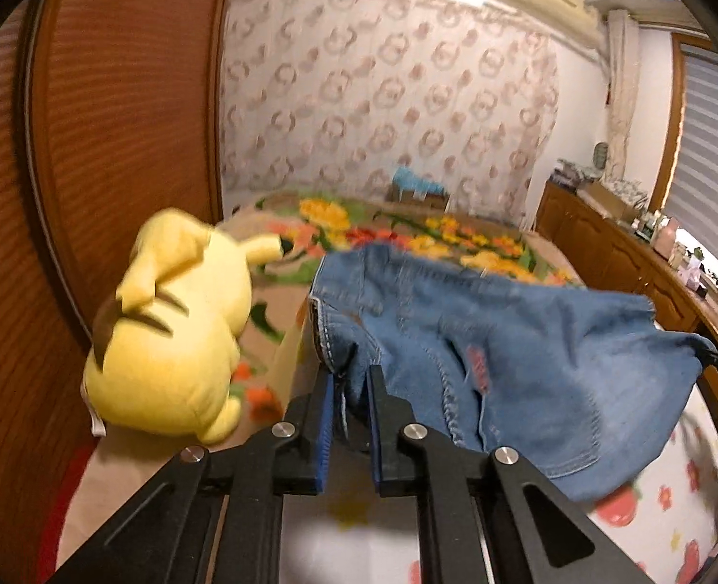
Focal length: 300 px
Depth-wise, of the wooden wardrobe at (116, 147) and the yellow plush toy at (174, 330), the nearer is the yellow plush toy.
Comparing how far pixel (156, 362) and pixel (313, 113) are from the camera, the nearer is pixel (156, 362).
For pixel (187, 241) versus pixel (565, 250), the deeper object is pixel (565, 250).
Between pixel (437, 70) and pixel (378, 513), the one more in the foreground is pixel (378, 513).
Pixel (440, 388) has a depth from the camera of 18.5 centimeters.
